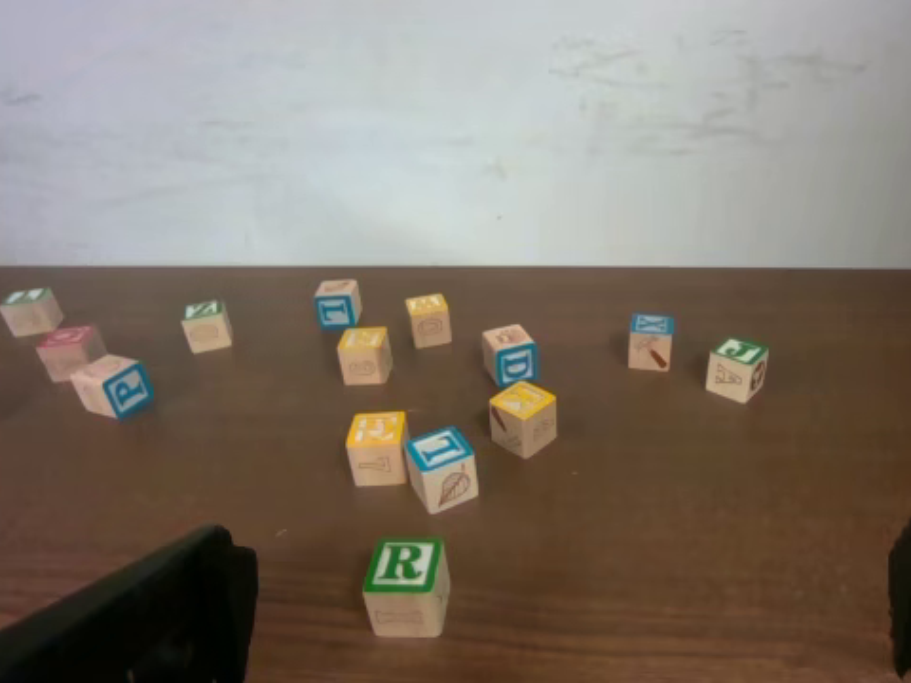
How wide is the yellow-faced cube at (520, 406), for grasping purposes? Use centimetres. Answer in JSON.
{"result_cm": 4.1}

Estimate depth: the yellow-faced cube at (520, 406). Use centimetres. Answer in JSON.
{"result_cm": 36.9}

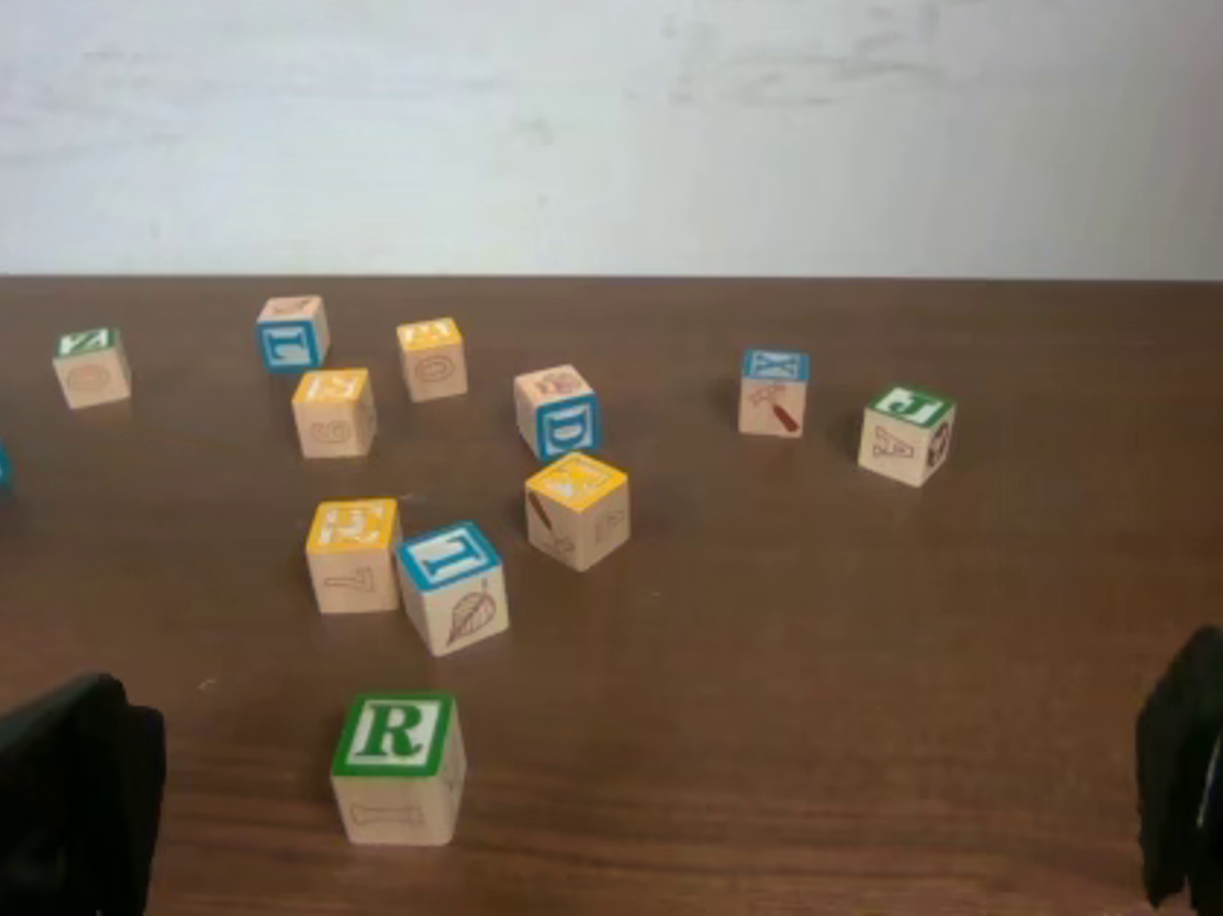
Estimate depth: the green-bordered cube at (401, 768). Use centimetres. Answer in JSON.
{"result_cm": 25.9}

